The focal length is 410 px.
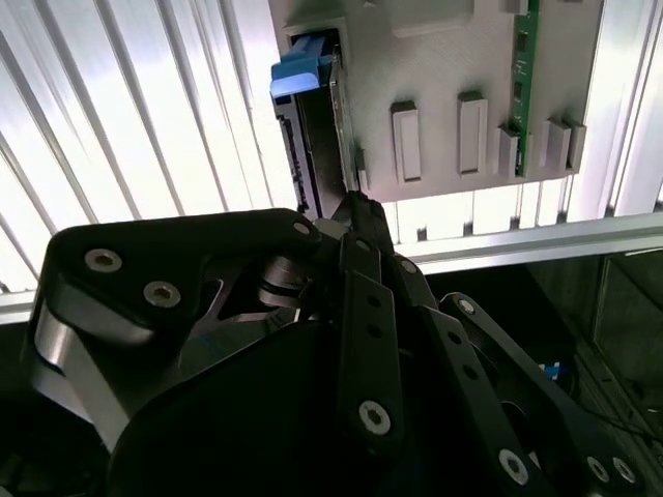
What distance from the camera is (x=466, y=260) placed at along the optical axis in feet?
1.214

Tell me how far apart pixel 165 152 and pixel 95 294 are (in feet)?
0.910

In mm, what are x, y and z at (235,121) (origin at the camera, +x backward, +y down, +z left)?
(-305, -93, 71)

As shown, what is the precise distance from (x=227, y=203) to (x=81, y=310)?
11.01 inches

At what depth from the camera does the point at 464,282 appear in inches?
52.20

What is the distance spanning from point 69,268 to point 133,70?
0.268 meters

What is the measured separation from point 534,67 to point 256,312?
0.878ft

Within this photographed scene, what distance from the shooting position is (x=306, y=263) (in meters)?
0.111

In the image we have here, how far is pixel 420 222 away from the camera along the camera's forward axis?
13.81 inches

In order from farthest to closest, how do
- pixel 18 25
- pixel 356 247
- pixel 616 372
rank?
pixel 616 372 > pixel 18 25 > pixel 356 247

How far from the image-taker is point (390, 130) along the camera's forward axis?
29.9cm

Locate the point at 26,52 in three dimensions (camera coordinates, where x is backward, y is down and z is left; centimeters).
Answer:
(-28.0, -13.4, 21.0)

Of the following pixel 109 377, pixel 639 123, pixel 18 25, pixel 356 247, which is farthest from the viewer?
pixel 639 123

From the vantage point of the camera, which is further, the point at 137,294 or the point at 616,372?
the point at 616,372

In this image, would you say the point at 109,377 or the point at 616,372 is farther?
the point at 616,372

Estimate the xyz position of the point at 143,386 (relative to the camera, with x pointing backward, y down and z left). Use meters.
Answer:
(-0.070, 0.024, 0.032)

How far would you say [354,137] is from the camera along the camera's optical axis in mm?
302

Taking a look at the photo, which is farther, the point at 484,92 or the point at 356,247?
the point at 484,92

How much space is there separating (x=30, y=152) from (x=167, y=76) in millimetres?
133

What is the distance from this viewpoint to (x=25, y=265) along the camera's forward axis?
14.86 inches

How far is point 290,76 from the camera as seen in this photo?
134 mm

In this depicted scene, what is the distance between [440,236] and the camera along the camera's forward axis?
357 mm

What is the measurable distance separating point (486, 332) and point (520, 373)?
0.045ft
